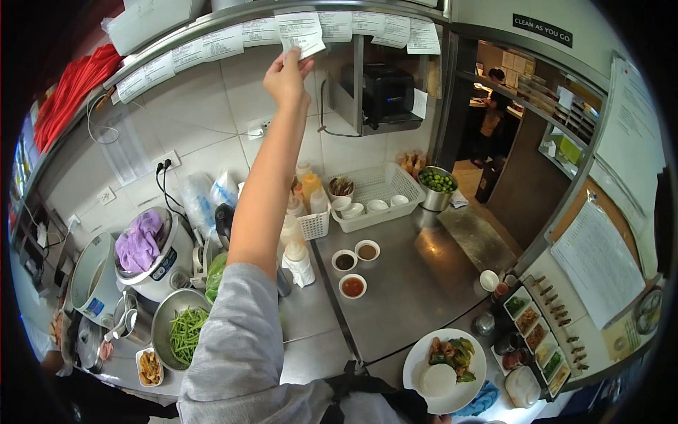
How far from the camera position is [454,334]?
51.1 cm

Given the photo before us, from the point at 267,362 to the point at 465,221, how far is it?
36.28 inches

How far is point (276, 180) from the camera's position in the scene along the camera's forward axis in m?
0.29

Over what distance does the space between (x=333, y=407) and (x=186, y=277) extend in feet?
2.24

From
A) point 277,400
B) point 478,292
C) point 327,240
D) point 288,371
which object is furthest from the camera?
point 327,240

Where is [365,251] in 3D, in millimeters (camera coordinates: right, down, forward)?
(87, 104, 755)

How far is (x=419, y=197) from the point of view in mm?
848

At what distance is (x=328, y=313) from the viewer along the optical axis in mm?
628

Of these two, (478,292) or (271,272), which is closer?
(271,272)

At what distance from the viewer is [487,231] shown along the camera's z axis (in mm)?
795

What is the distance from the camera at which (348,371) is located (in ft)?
0.87

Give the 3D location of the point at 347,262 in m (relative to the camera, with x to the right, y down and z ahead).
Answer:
(0.022, 0.138, 0.737)

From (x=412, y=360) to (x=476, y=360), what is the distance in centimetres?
20.6

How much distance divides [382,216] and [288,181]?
1.908 feet

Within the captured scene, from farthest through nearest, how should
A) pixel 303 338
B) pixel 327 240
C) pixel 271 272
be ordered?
pixel 327 240 → pixel 303 338 → pixel 271 272

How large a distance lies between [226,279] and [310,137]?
678mm

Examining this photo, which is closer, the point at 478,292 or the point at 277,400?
the point at 277,400

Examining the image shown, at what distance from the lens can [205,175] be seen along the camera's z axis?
704 millimetres

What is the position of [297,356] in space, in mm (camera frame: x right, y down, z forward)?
(-125, 391, 538)

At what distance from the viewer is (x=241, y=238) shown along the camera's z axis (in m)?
0.28

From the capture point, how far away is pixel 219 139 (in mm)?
647

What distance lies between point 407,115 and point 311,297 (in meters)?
0.63
